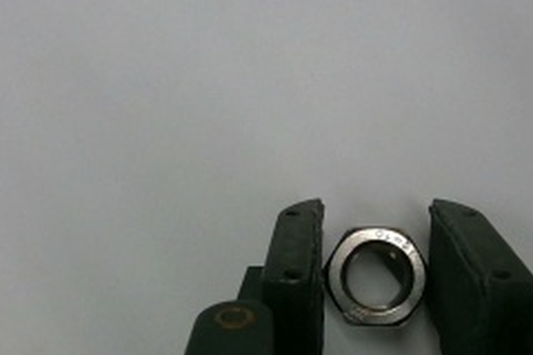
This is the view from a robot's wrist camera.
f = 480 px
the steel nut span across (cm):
1.7
